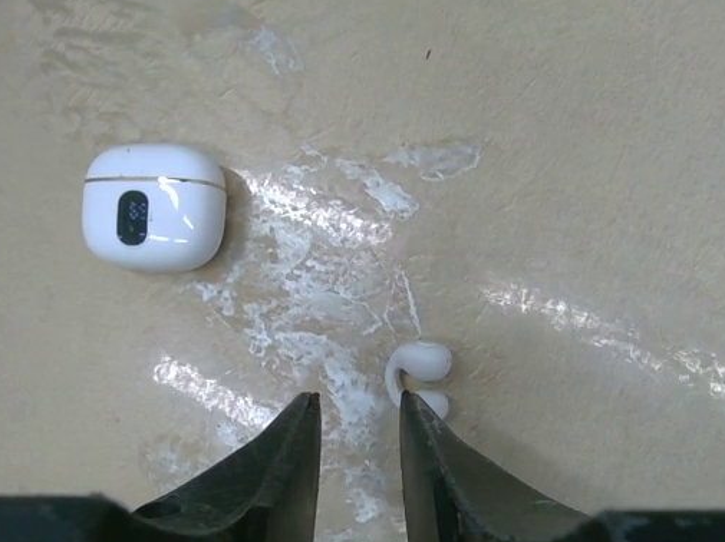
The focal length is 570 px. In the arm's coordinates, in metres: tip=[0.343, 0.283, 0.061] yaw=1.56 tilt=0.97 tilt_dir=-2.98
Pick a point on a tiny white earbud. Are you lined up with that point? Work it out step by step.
Tiny white earbud: at (424, 360)
Going straight down, the gripper lands at: (392, 398)
Offset right in the picture ≈ 0.013 m
Offset up in the picture ≈ 0.013 m
Picture right, in the arm's axes = (cos(yaw), sin(yaw)) = (cos(1.56), sin(1.56)) = (0.011, 1.000)
Picture up, in the arm's axes = (-sin(yaw), cos(yaw)) = (-1.000, 0.011)
Move = offset right · picture right + offset up · picture up = 0.013 · (0.011, 1.000) + 0.013 · (-1.000, 0.011) = (-0.013, 0.013) m
Goal = tip + move = (0.343, 0.283) + (-0.013, 0.013) = (0.330, 0.296) m
Distance to move = √((-0.013)² + 0.013²) = 0.018 m
Lined up (within 0.02 m)? 0.018 < 0.02, so yes
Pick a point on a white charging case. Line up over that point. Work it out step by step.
White charging case: at (155, 198)
Going straight down, the gripper lands at: (392, 398)
Offset right in the picture ≈ -0.076 m
Offset up in the picture ≈ 0.068 m
Picture right, in the arm's axes = (cos(yaw), sin(yaw)) = (cos(1.56), sin(1.56)) = (0.011, 1.000)
Picture up, in the arm's axes = (-sin(yaw), cos(yaw)) = (-1.000, 0.011)
Move = offset right · picture right + offset up · picture up = -0.076 · (0.011, 1.000) + 0.068 · (-1.000, 0.011) = (-0.069, -0.075) m
Goal = tip + move = (0.343, 0.283) + (-0.069, -0.075) = (0.274, 0.208) m
Distance to move = √((-0.069)² + (-0.075)²) = 0.102 m
Lined up before moving (within 0.02 m)? 0.102 ≥ 0.02, so no
